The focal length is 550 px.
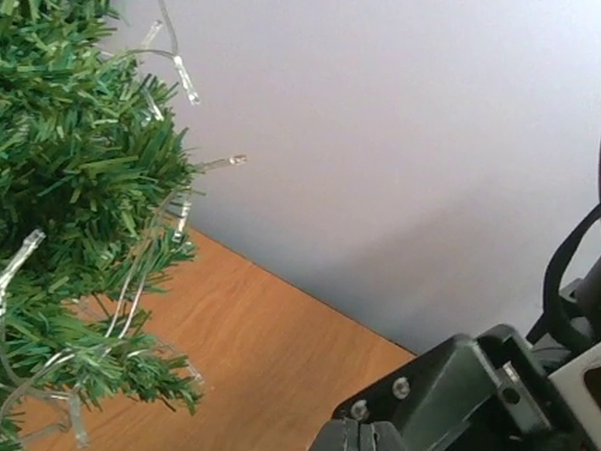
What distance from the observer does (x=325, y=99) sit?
0.802 m

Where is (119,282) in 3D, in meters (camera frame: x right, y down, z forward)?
(-0.100, 0.032, 0.316)

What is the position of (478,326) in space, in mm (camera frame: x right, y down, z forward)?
(278, 157, 832)

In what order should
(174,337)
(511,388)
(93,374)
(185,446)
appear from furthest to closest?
(174,337) > (185,446) > (93,374) > (511,388)

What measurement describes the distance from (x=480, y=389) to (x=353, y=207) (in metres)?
0.686

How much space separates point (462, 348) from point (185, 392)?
0.644ft

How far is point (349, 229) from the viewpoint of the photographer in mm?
851

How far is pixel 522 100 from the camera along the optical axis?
709 millimetres

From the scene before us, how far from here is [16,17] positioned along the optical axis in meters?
0.221

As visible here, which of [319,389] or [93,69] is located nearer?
[93,69]

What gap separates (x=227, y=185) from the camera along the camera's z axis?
2.939 feet

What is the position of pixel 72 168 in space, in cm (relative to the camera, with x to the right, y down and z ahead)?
(-9.3, -2.3, 23.6)

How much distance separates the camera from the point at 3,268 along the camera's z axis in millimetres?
203

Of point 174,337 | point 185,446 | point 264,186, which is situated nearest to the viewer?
point 185,446

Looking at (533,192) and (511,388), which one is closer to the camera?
(511,388)

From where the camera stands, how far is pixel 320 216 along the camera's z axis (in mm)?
860

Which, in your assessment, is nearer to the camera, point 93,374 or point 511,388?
point 511,388

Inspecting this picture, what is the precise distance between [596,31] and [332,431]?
0.726 meters

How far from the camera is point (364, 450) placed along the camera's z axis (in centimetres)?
8.1

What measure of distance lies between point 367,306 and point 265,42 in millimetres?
427

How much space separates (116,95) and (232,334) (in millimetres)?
435

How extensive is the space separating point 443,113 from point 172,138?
569 millimetres

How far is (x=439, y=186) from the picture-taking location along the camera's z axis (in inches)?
30.86
